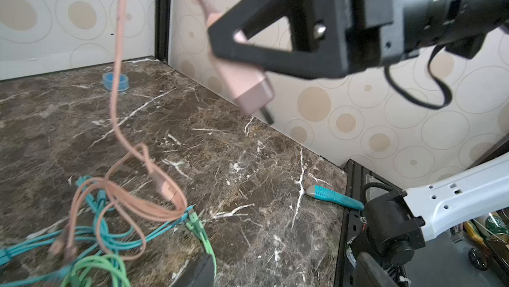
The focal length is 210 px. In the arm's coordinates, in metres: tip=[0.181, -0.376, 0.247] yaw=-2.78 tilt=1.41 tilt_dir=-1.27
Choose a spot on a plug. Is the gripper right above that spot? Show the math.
Plug: pixel (246, 84)
Spot straight below the gripper: below the image
Offset right in the image ≈ -0.039 m
Offset up in the image ≈ 0.082 m
Image right, in the arm's axes = (cos(yaw), sin(yaw)) = (cos(-2.78), sin(-2.78)) = (-0.935, -0.354)
Image up, in the arm's axes = (-sin(yaw), cos(yaw)) = (0.354, -0.935)
Move = offset right × image right + offset up × image up = -0.039 × (-0.935, -0.354) + 0.082 × (0.354, -0.935) = (0.065, -0.063) m
Goal = tip + move = (0.181, -0.376) + (0.065, -0.063) = (0.246, -0.439) m
Distance to move = √(0.065² + (-0.063)²) = 0.091 m
Lined up (within 0.02 m)? 0.091 ≥ 0.02, so no
